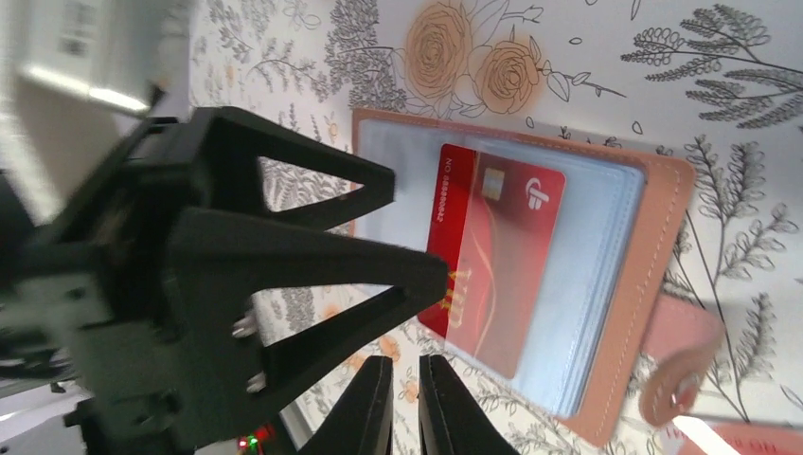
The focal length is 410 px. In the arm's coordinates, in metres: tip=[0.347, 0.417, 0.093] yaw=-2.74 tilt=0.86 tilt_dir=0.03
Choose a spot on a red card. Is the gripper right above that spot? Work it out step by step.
Red card: pixel (497, 193)
Going straight down, the gripper lands at: (566, 302)
Offset right in the picture ≈ -0.027 m
Offset up in the picture ≈ 0.036 m
Picture right, in the arm's axes = (cos(yaw), sin(yaw)) = (cos(-2.74), sin(-2.74)) = (-0.920, -0.391)
Picture up, in the arm's axes = (-sin(yaw), cos(yaw)) = (0.391, -0.920)
Move = offset right × picture right + offset up × picture up = -0.027 × (-0.920, -0.391) + 0.036 × (0.391, -0.920) = (0.039, -0.023) m
Goal = tip + move = (0.347, 0.417) + (0.039, -0.023) = (0.386, 0.394) m
Length of the move = √(0.039² + (-0.023)²) = 0.045 m
Lined up (within 0.02 m)? 0.045 ≥ 0.02, so no
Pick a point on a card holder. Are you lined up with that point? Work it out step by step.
Card holder: pixel (651, 179)
Going straight down, the gripper lands at: (566, 302)
Offset right in the picture ≈ 0.022 m
Offset up in the picture ≈ 0.043 m
Picture right, in the arm's axes = (cos(yaw), sin(yaw)) = (cos(-2.74), sin(-2.74)) = (-0.920, -0.391)
Picture up, in the arm's axes = (-sin(yaw), cos(yaw)) = (0.391, -0.920)
Move = offset right × picture right + offset up × picture up = 0.022 × (-0.920, -0.391) + 0.043 × (0.391, -0.920) = (-0.003, -0.048) m
Goal = tip + move = (0.347, 0.417) + (-0.003, -0.048) = (0.344, 0.369) m
Length of the move = √((-0.003)² + (-0.048)²) = 0.048 m
Lined up (within 0.02 m)? 0.048 ≥ 0.02, so no
